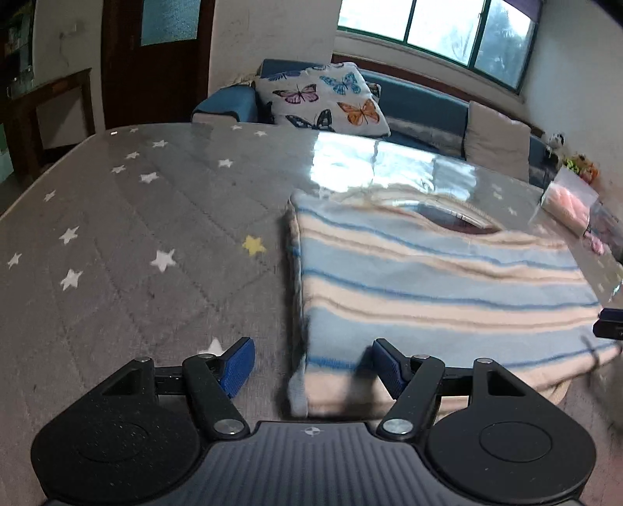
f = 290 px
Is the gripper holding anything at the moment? No, there is nothing held between its fingers.
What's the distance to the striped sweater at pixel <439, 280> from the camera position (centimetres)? 24.6 centimeters.
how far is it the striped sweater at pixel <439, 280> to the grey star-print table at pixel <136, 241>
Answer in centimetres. 27.6 centimeters.
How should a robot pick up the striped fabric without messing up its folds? Support it from underneath and keep it level.
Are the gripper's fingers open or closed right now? The gripper is open, with a wide gap between its blue-tipped fingers.
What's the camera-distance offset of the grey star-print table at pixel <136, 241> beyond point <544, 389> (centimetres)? 5.4 centimeters.
